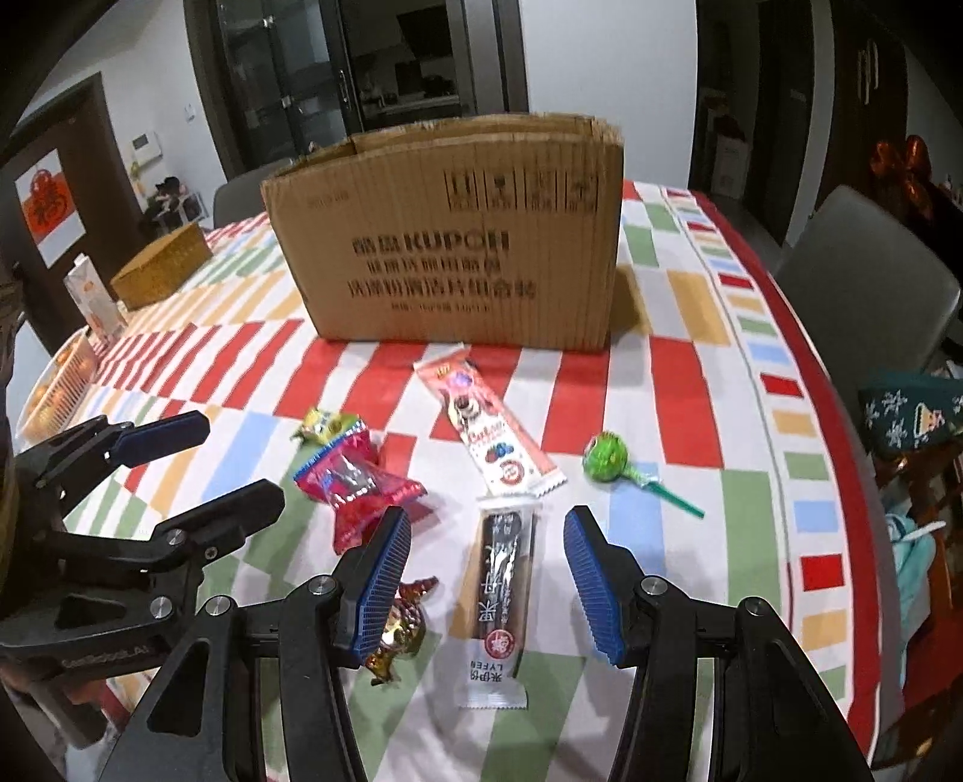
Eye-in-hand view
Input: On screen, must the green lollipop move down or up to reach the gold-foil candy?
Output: Down
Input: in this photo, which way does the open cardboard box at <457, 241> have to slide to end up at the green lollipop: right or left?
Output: Right
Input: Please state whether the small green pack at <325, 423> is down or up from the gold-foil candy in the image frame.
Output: Up
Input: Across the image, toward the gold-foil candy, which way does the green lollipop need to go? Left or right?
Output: Left
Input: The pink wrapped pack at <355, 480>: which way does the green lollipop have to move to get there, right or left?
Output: Left
